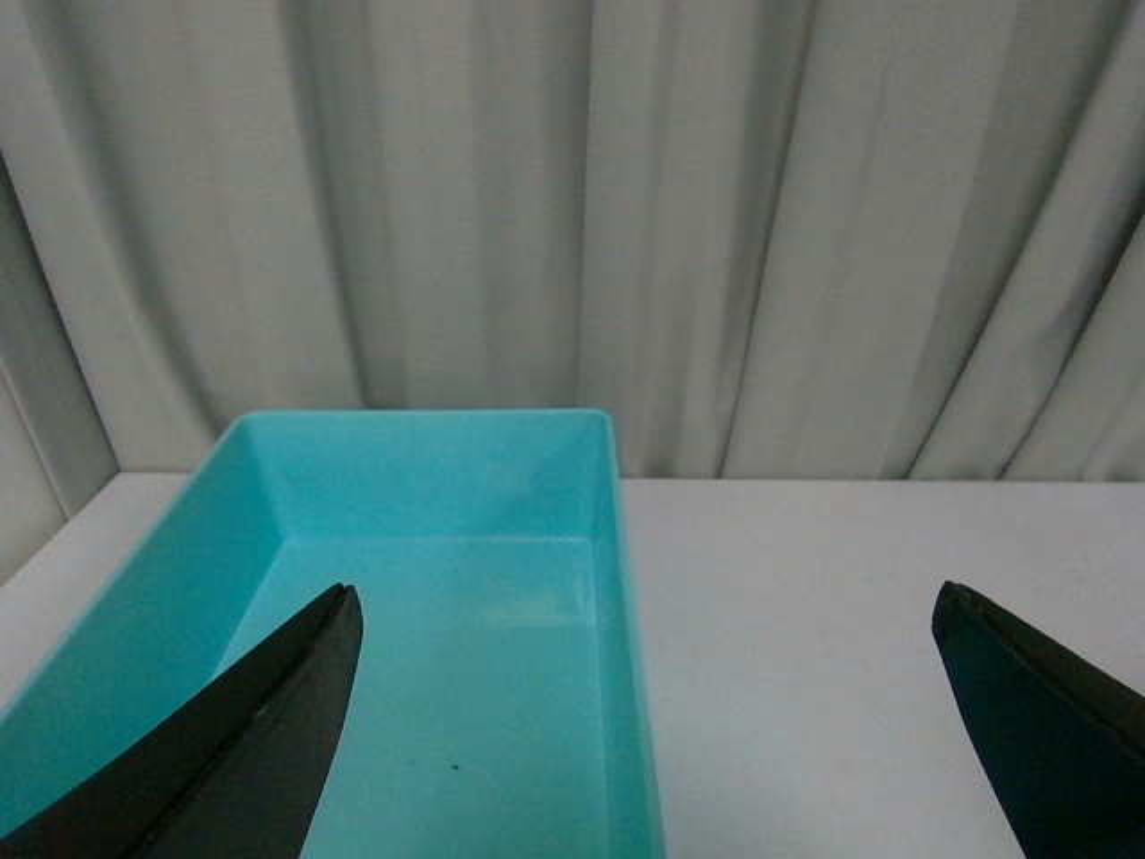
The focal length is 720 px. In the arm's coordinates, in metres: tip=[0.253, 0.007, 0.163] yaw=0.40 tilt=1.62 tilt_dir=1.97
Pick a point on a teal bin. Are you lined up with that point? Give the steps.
Teal bin: at (494, 738)
Spot straight below the gripper: below the image
Offset right in the image ≈ -0.043 m
Offset up in the image ≈ 0.177 m
Image right, in the arm's axes = (cos(yaw), sin(yaw)) = (cos(0.40), sin(0.40)) = (0.921, 0.389)
Image up, in the arm's axes = (-sin(yaw), cos(yaw)) = (-0.389, 0.921)
Move = offset right · image right + offset up · image up = -0.043 · (0.921, 0.389) + 0.177 · (-0.389, 0.921) = (-0.108, 0.146) m
New position = tip + move = (0.253, 0.007) + (-0.108, 0.146) = (0.145, 0.153) m
Length of the move = √((-0.108)² + 0.146²) = 0.182 m
Lined up (within 0.02 m)? 0.182 ≥ 0.02, so no
